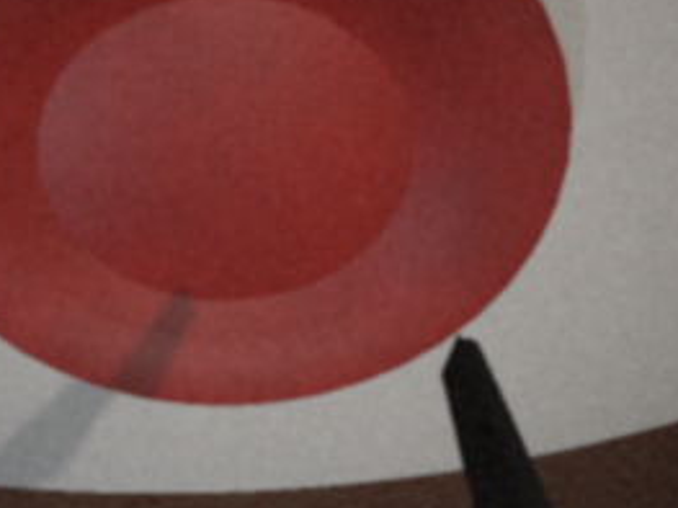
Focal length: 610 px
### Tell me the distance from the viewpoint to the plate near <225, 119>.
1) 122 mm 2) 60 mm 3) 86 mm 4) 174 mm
4)

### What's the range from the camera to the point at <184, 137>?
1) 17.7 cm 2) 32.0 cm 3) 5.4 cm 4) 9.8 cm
1)

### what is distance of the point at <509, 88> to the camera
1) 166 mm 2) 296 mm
1)

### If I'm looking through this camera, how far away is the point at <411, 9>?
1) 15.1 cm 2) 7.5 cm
1)

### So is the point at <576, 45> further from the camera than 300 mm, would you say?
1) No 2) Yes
1)

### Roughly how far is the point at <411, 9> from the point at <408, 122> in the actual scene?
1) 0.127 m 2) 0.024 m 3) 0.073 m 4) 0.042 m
4)

